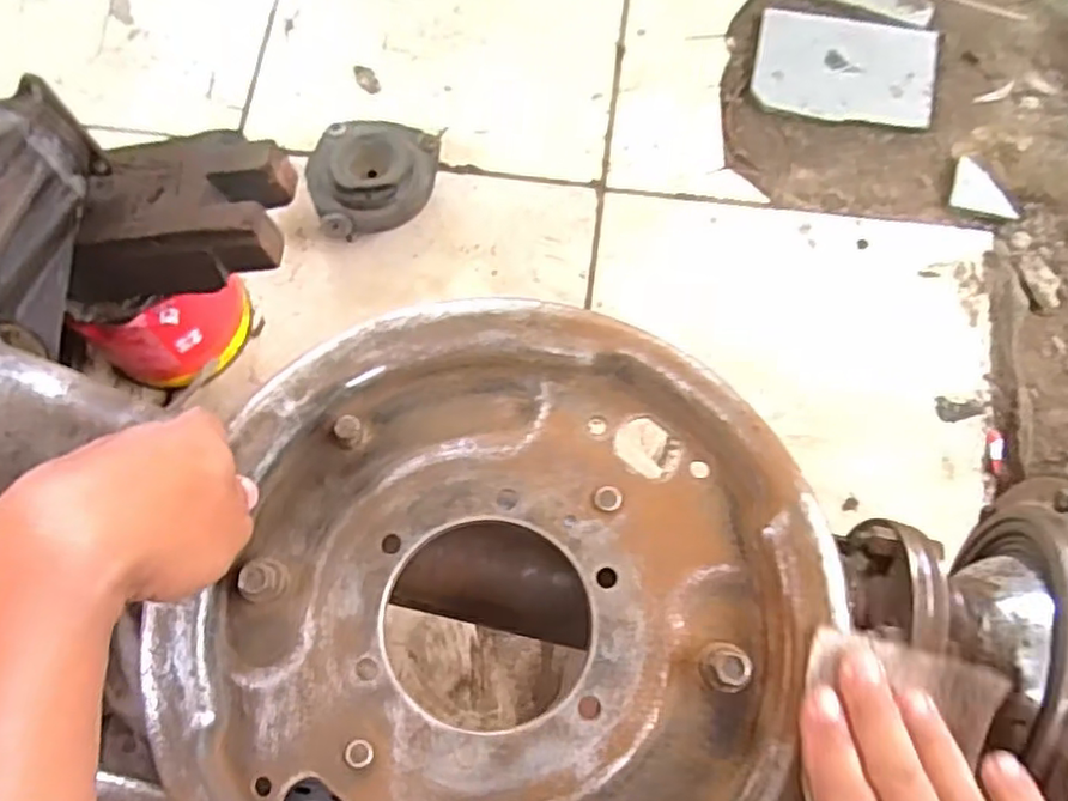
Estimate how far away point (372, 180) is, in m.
0.78
